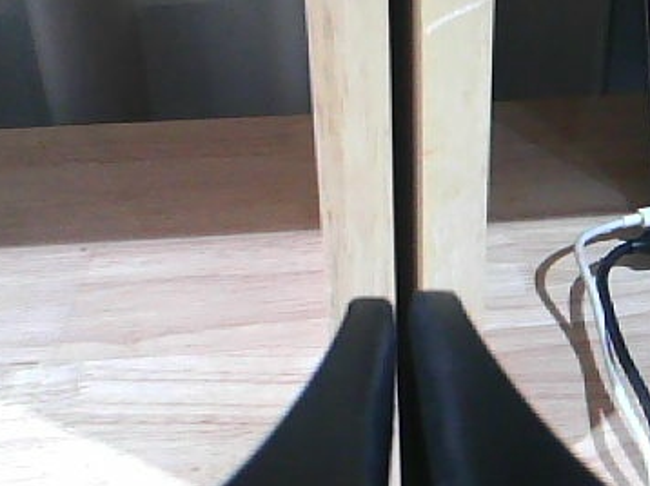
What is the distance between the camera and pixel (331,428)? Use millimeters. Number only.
86
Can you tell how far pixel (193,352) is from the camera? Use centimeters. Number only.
36.3
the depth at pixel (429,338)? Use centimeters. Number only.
10.3
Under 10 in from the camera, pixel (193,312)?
no
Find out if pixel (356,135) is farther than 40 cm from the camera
no
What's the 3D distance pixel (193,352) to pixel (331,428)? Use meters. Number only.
0.282
